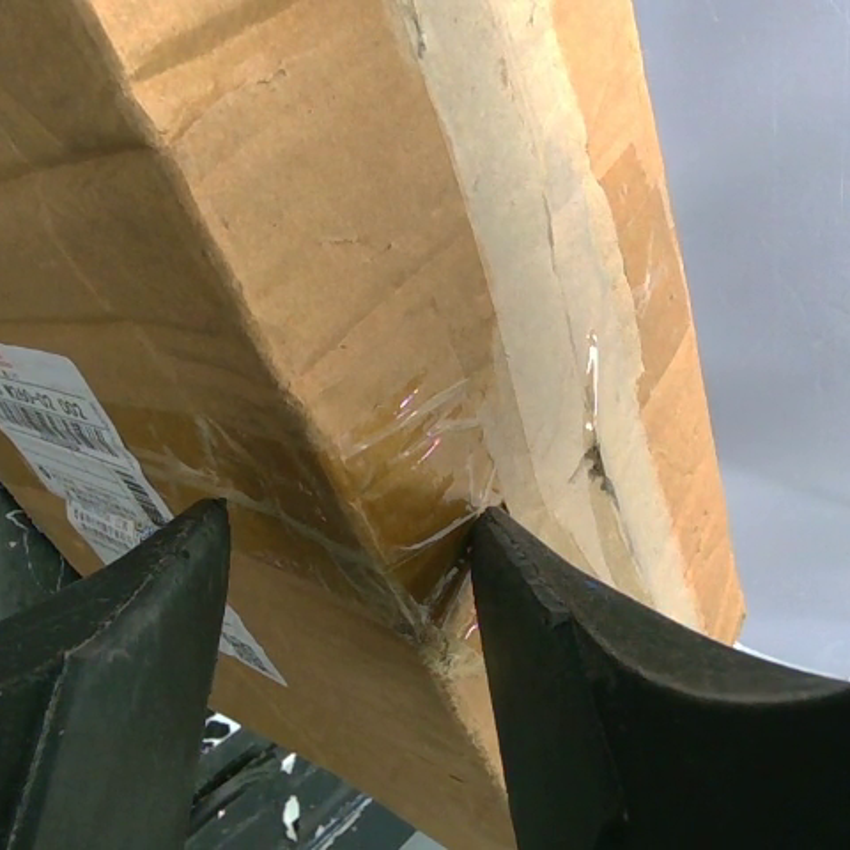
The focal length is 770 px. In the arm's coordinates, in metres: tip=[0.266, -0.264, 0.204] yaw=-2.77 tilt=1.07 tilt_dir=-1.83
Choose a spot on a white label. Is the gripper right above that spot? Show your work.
White label: at (41, 402)
Where the gripper would land: (345, 523)
Gap right in the image ≈ -0.025 m
Gap up in the image ≈ 0.022 m
Image right, in the arm's axes = (cos(yaw), sin(yaw)) = (cos(-2.77), sin(-2.77)) = (-0.932, -0.363)
Image up, in the arm's axes = (-sin(yaw), cos(yaw)) = (0.363, -0.932)
Move = gap right × image right + gap up × image up = -0.025 × (-0.932, -0.363) + 0.022 × (0.363, -0.932) = (0.031, -0.011) m
Goal = tip + move = (0.266, -0.264) + (0.031, -0.011) = (0.297, -0.275) m
Length of the move = √(0.031² + (-0.011)²) = 0.033 m
Lined up (within 0.02 m)? 0.033 ≥ 0.02, so no
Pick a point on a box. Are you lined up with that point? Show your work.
Box: at (248, 248)
Where the gripper would land: (345, 523)
Gap right in the image ≈ -0.042 m
Gap up in the image ≈ 0.046 m
Image right, in the arm's axes = (cos(yaw), sin(yaw)) = (cos(-2.77), sin(-2.77)) = (-0.932, -0.363)
Image up, in the arm's axes = (-sin(yaw), cos(yaw)) = (0.363, -0.932)
Move = gap right × image right + gap up × image up = -0.042 × (-0.932, -0.363) + 0.046 × (0.363, -0.932) = (0.056, -0.028) m
Goal = tip + move = (0.266, -0.264) + (0.056, -0.028) = (0.322, -0.292) m
Length of the move = √(0.056² + (-0.028)²) = 0.063 m
Lined up (within 0.02 m)? 0.063 ≥ 0.02, so no
